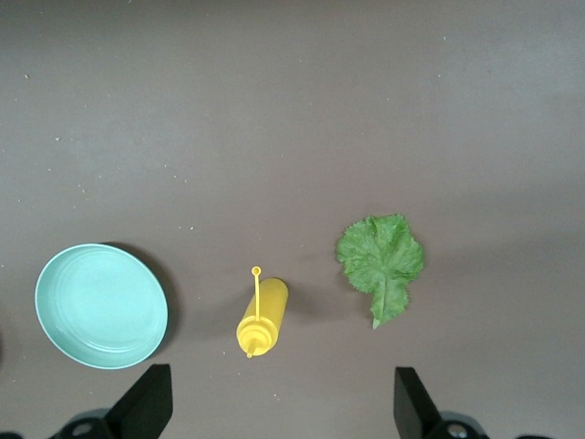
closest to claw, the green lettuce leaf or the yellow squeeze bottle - the yellow squeeze bottle
